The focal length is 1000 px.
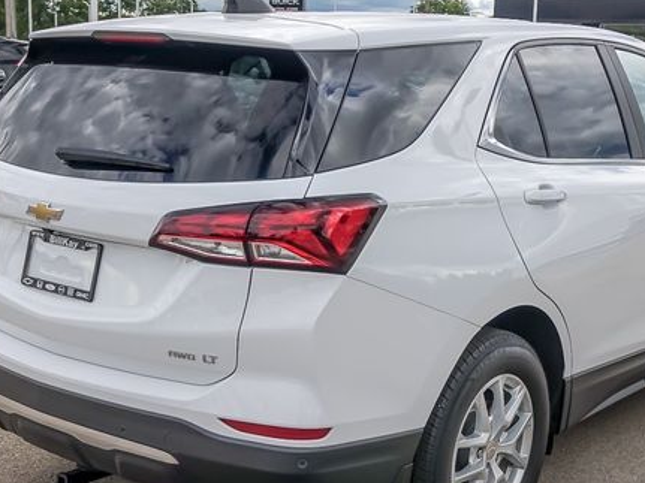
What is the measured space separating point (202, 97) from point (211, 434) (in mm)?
967

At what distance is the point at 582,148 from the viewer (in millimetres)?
3773

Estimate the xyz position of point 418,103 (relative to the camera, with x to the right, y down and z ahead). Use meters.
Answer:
(0.30, -0.42, 3.11)

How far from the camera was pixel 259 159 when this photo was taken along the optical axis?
2.77 meters

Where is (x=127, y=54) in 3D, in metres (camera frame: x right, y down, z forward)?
(-0.61, -0.59, 3.20)

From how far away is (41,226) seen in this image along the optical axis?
3056 mm

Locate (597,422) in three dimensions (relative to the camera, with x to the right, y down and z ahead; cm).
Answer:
(131, 86, 468)

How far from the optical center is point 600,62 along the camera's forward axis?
4089 millimetres

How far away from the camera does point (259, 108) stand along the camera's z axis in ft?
9.35

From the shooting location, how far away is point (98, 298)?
2.93 meters

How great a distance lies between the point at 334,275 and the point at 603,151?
1.66 m

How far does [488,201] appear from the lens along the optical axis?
10.4 ft

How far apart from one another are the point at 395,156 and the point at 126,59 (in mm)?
923

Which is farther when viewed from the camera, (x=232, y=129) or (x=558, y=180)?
(x=558, y=180)

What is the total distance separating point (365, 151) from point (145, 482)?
1.15 meters

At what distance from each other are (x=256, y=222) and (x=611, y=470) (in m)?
2.22

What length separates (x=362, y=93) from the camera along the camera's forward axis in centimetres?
295

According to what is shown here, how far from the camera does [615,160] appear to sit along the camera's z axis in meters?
3.91

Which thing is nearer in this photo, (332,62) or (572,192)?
(332,62)

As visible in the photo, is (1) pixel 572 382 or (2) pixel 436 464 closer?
(2) pixel 436 464

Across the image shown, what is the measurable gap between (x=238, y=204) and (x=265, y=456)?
0.68 meters
